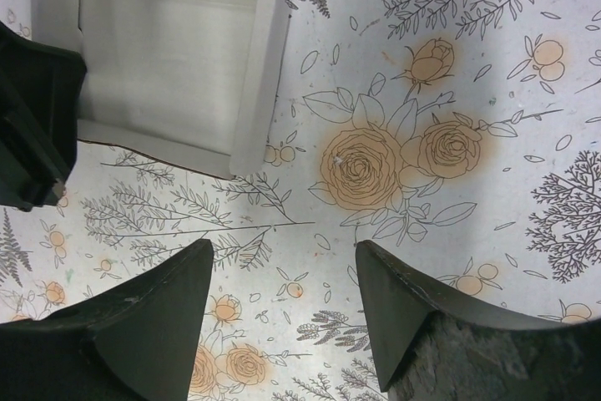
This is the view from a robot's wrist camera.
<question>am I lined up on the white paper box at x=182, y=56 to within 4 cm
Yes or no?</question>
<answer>No.</answer>
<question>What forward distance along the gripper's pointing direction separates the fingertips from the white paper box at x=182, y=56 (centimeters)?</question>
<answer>About 10.4 cm.</answer>
